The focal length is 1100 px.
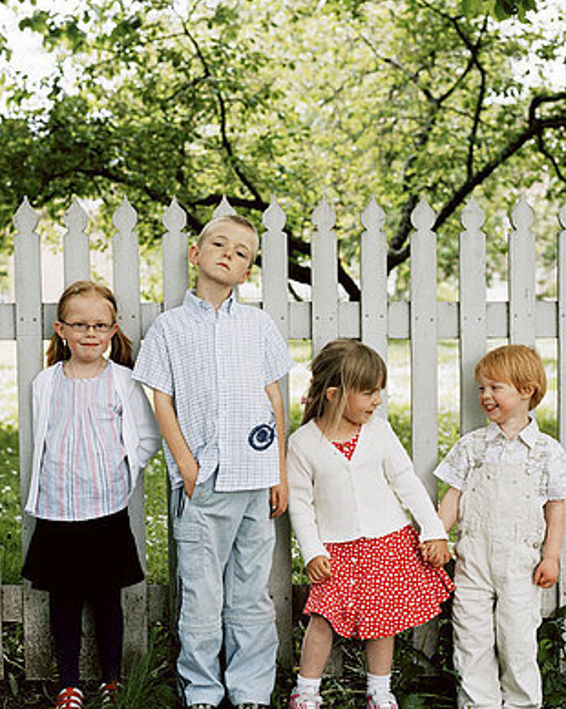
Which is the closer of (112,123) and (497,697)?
(497,697)

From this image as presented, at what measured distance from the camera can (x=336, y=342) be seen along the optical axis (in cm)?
405

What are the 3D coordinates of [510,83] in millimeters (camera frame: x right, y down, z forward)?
(2093, -2499, 10143)

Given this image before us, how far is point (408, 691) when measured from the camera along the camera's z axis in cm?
417

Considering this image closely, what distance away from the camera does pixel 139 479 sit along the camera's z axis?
422 cm

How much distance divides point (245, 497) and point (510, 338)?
1207 mm

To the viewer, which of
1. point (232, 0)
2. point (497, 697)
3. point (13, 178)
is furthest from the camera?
point (232, 0)

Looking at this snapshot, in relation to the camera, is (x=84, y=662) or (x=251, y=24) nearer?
(x=84, y=662)

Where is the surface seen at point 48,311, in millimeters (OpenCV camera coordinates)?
(-915, -168, 4256)

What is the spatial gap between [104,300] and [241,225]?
58 centimetres

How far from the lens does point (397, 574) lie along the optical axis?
3976 mm

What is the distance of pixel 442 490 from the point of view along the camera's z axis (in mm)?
8561

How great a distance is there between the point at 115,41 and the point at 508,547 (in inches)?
236

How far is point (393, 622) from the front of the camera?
391 centimetres

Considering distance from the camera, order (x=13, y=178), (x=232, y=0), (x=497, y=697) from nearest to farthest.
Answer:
1. (x=497, y=697)
2. (x=13, y=178)
3. (x=232, y=0)

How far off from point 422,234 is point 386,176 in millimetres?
7245

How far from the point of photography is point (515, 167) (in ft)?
40.1

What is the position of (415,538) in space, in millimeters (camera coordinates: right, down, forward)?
(488, 677, 4063)

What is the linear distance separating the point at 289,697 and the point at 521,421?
135 centimetres

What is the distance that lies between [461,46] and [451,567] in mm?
7573

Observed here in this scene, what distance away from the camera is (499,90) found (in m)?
10.1

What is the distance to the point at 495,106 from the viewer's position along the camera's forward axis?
11.6 metres
